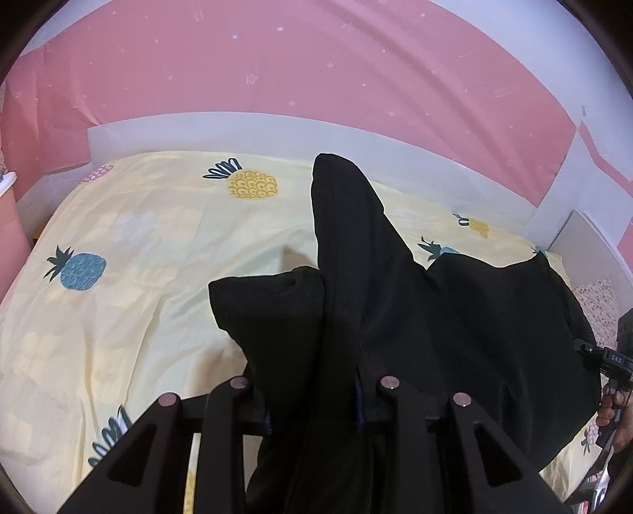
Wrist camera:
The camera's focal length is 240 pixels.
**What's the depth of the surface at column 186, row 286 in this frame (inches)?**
13.0

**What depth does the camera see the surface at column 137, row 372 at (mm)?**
221

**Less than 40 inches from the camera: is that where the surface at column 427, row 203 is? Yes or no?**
Yes

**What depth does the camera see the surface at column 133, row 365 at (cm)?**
22.5

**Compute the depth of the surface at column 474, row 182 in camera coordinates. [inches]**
24.9

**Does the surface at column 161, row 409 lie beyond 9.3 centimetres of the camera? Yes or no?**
No

